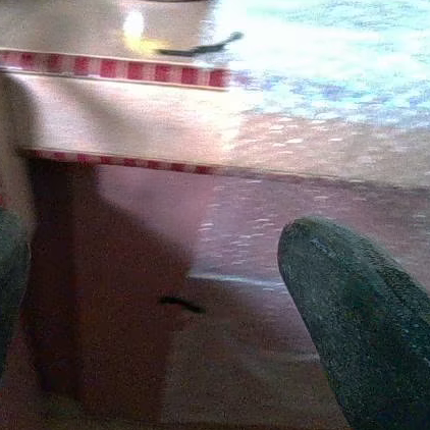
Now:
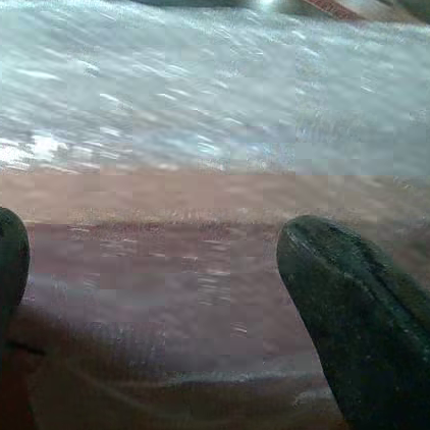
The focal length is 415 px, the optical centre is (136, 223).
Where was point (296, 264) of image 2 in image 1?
on the gripper
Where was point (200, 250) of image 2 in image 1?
[424, 213]
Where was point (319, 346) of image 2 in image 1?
on the gripper
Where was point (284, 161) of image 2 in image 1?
out of view
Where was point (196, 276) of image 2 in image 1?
[404, 240]
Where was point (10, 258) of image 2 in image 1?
on the gripper
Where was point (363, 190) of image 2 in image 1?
out of view
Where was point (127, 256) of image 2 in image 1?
[350, 214]
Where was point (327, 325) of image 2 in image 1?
on the gripper
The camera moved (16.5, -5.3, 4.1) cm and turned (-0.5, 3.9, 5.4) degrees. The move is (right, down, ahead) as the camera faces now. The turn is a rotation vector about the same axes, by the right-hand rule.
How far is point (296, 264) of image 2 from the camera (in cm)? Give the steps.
In image 1: it moves with the camera, so can't triangulate
Depth by eye ≈ 9.4 cm
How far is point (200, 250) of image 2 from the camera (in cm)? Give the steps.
In image 1: (424, 213)
Lens distortion: small
Corrected for the turn = (424, 213) rotated by (0.5, -3.9, -5.4) degrees = (382, 185)
Parallax in x = 382 - 200 = 182 px
Pixels from centre = 382 - 136 = 246 px
Depth = (focal length × move right - pixels from centre × move ahead) / parallax = (415 × 16.5 - 246 × 4.1) / 182 = (6847.5 - 1008.6) / 182 = 5838.9 / 182 = 32.1 cm
